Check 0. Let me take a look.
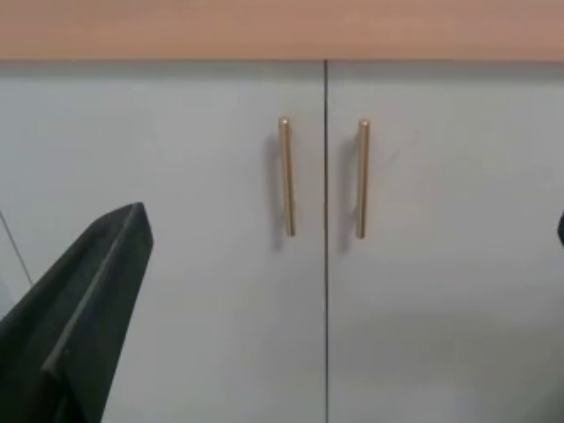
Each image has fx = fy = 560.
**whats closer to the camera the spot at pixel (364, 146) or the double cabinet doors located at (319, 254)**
The spot at pixel (364, 146)

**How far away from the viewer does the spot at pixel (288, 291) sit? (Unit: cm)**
76.0 centimeters

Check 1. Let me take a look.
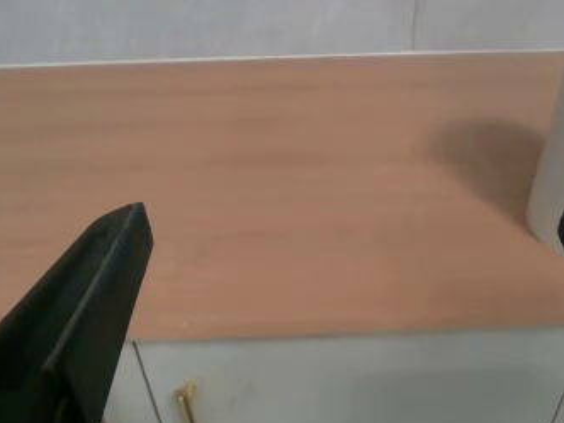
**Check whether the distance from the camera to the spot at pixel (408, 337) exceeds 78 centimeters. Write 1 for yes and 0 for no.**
0

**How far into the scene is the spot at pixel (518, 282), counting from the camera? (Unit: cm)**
45.6 centimeters

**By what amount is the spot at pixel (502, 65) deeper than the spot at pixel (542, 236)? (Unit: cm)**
38.5 centimeters

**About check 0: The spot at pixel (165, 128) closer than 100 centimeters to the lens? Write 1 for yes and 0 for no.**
1

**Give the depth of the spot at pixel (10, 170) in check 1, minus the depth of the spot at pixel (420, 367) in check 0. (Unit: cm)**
-16.5 centimeters

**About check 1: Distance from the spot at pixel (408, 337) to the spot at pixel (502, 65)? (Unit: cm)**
60.6 centimeters

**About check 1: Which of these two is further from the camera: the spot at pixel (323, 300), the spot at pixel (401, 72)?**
The spot at pixel (401, 72)

